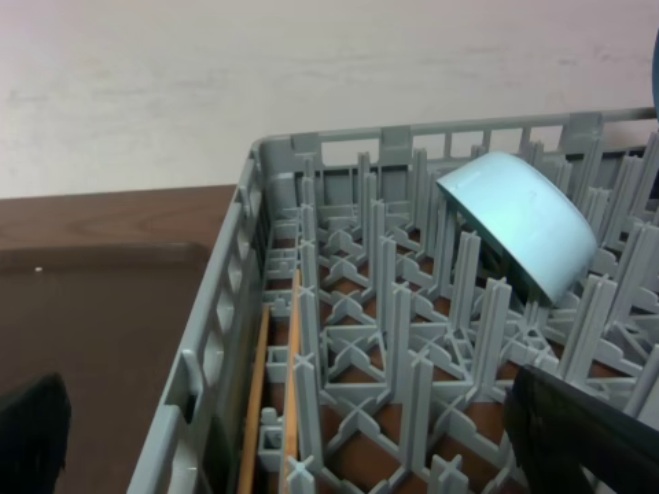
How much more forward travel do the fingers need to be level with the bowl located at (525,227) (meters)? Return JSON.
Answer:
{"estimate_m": 0.184}
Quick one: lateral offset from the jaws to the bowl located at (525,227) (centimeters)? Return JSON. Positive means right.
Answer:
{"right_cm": 15.1}
